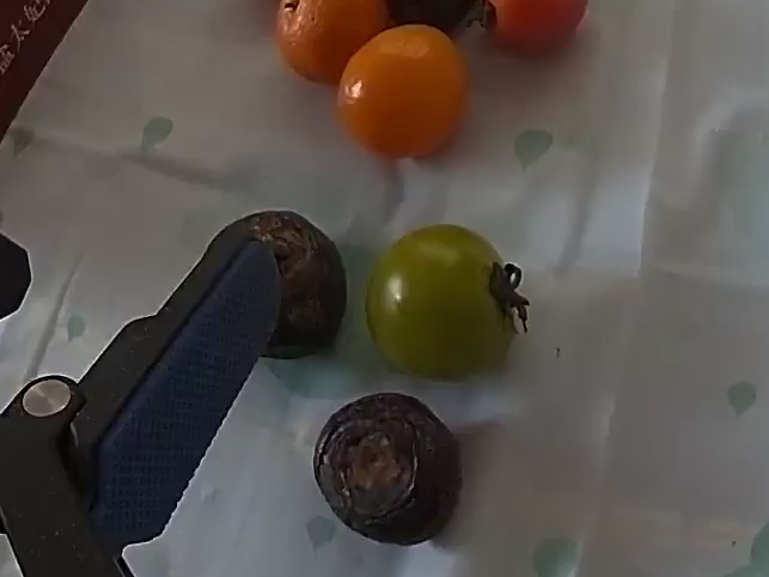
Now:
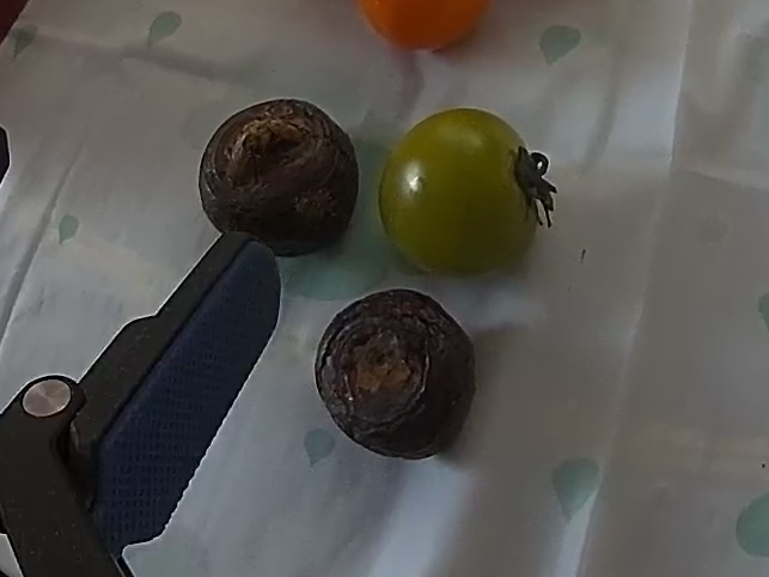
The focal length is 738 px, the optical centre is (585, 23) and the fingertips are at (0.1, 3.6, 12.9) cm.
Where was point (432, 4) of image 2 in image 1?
[410, 116]
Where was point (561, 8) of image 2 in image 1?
[535, 112]
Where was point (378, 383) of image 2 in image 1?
[371, 480]
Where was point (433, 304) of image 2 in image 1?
[420, 406]
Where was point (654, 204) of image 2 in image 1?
[627, 303]
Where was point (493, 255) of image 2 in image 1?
[473, 360]
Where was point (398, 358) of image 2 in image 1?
[388, 458]
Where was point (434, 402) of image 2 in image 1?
[423, 498]
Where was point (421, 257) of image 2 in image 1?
[407, 363]
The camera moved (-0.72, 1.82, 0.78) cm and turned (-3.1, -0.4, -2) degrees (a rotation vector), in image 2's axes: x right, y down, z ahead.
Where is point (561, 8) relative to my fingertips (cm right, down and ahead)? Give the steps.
Match in image 1: (535, 112)
Lens distortion: small
Corrected for the turn = (535, 112) rotated by (3.1, 0.4, 2) degrees = (538, 70)
Parallax in y = 70 − 8 = 62 px
Pixels from centre = 70 − 23 = 47 px
Depth = (focal length × move down − pixels from centre × move ahead) ÷ parallax = (738 × 1.82 − 47 × 0.78) ÷ 62 = (1343.16 − 36.66) ÷ 62 = 1306.5 ÷ 62 = 21.1 cm
Right of the camera = (x − centre x) × depth ÷ focal length = (561 − 585) × 21.1 ÷ 738 = -0.7 cm
Down from the camera = (y − centre y) × depth ÷ focal length = (8 − 23) × 21.1 ÷ 738 = -0.4 cm
From the fingertips = (right, down, depth) − fingertips = (-0.7, -0.4, 21.1) − (0.1, 3.6, 12.9) = (-0.8, -4.0, 8.2) cm
If I closed now, would that point be between the fingertips? no
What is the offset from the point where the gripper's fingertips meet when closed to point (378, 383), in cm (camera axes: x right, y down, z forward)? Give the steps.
Match in image 1: (371, 480)
Lens distortion: too large to triangulate
Depth ≈ 13.1 cm
Right of the camera ≈ -4.2 cm
Down from the camera ≈ 7.2 cm
From the fingertips = (right, down, depth) − fingertips = (-4.2, 7.2, 13.1) − (0.1, 3.6, 12.9) = (-4.3, 3.6, 0.2) cm
If I closed now, would that point be between the fingertips? no
